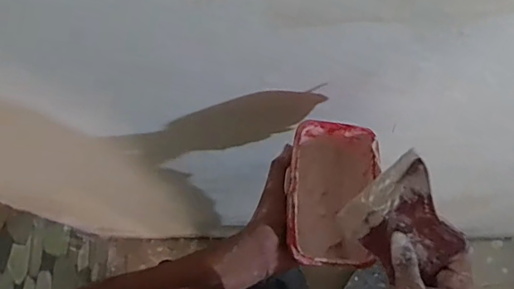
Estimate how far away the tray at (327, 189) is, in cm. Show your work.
Endpoints: (335, 122), (328, 265)
Actual span ≈ 16.6 cm
Span in the image = sqrt((335 - 328)^2 + (265 - 122)^2) = 143 px
Focal length ≈ 490 px
Distance from the camera = focal length * actual span / span in the image = 490 * 16.6 / 143 = 56.9 cm
